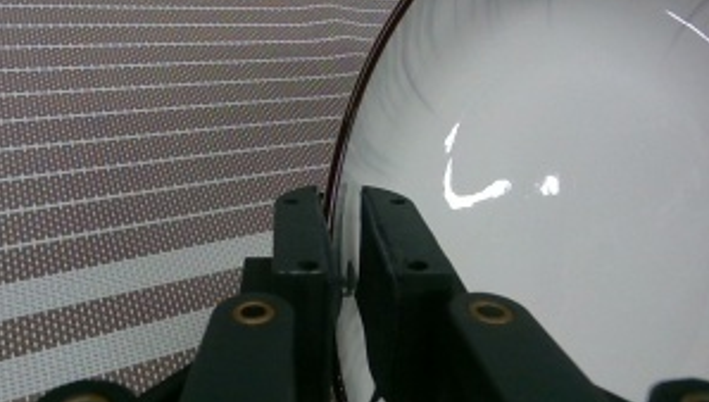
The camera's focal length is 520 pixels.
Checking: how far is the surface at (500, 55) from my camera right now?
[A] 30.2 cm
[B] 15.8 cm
[B] 15.8 cm

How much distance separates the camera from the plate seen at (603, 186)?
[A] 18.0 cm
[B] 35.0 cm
[A] 18.0 cm

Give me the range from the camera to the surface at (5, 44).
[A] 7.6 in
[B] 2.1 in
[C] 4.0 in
[A] 7.6 in

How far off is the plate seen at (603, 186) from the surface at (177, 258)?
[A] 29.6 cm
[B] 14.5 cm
[B] 14.5 cm

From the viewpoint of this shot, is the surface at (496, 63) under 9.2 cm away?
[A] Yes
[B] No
[B] No

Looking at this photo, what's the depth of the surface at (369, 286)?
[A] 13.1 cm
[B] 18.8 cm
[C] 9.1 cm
[C] 9.1 cm

